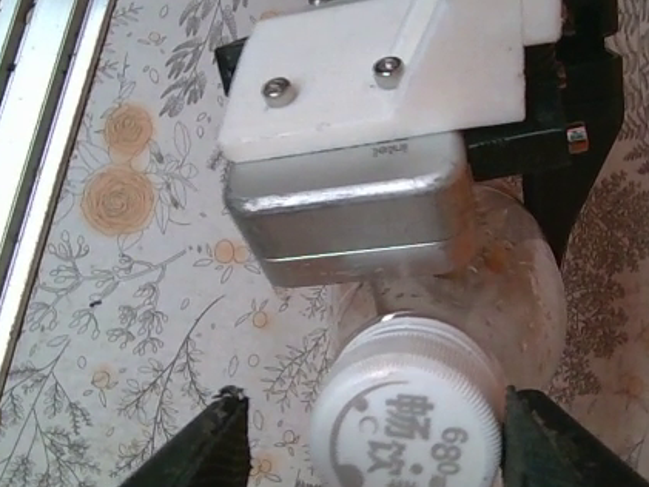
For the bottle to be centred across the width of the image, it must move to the left.
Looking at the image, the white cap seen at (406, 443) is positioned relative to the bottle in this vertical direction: down.
